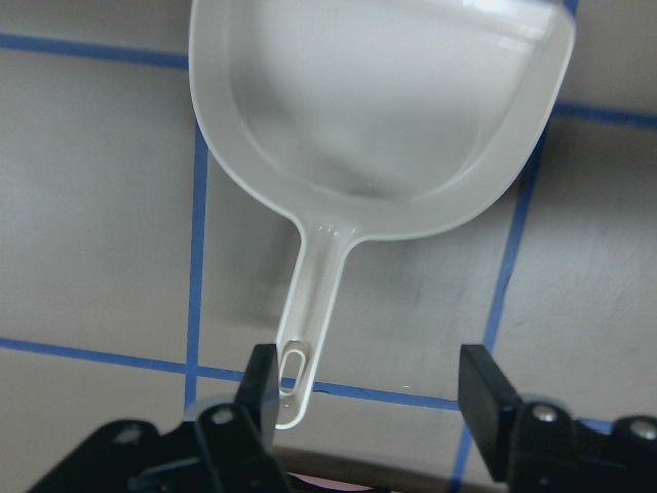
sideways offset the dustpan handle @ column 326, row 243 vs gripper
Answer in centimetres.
left: 2.1 cm
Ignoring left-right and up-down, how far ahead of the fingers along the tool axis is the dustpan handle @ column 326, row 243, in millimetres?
144 mm
